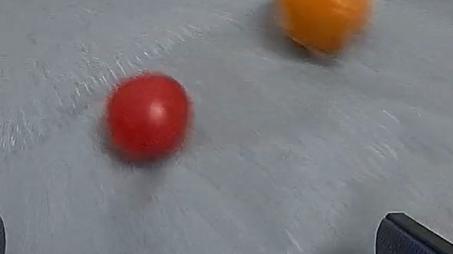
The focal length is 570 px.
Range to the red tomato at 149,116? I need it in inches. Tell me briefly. The red tomato at 149,116 has a depth from the camera of 6.8 in.
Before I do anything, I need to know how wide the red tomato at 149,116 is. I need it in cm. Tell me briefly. The red tomato at 149,116 is approximately 2.7 cm in width.
